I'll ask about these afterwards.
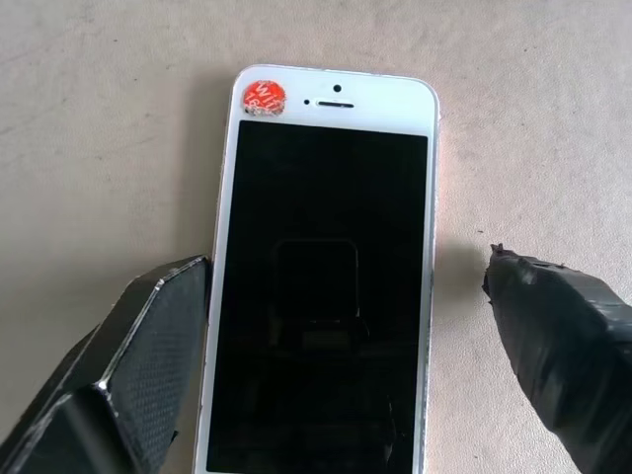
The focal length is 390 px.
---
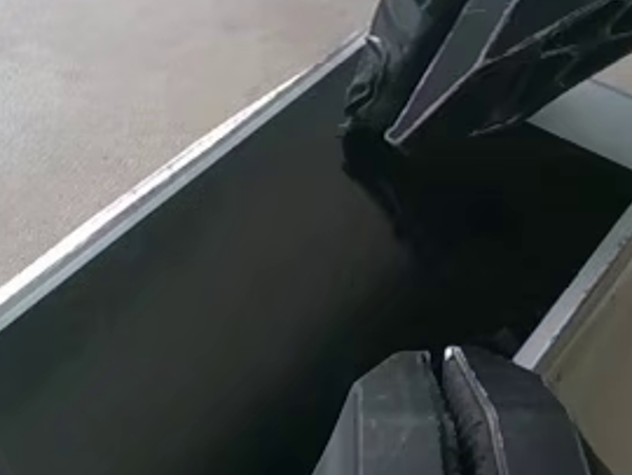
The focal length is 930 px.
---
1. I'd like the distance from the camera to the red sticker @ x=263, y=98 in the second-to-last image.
105 mm
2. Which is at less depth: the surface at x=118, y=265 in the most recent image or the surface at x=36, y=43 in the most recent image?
the surface at x=118, y=265 in the most recent image
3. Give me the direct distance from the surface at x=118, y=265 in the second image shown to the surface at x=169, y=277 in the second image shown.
8 mm
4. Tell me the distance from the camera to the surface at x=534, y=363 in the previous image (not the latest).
77 mm
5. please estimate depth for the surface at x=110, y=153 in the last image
146 mm
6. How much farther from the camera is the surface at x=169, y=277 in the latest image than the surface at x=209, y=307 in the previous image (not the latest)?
23 mm
